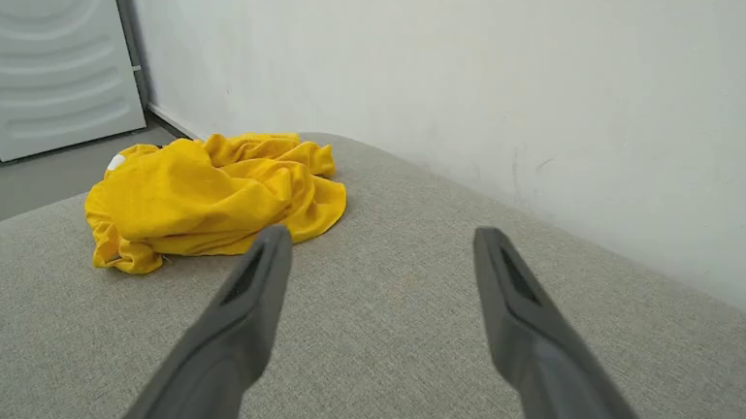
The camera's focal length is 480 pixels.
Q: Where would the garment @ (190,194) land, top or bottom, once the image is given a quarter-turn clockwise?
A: top
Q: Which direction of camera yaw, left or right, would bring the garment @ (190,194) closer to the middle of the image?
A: left
